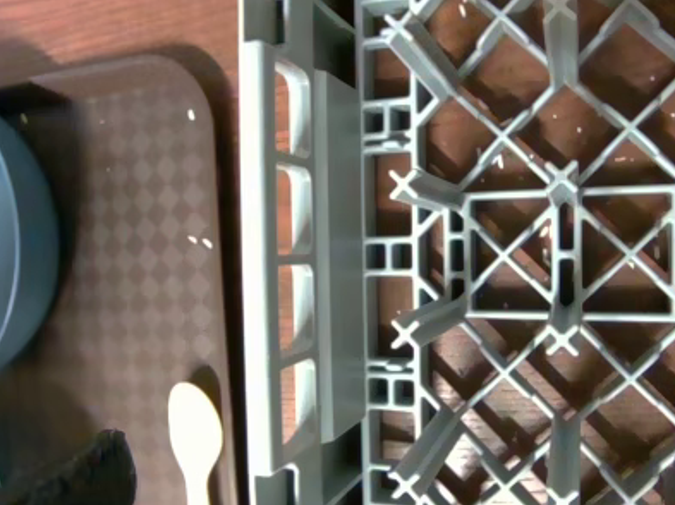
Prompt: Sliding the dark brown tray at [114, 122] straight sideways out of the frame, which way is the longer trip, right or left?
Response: Right

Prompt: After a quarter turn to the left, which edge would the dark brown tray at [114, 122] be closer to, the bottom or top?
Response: Bottom

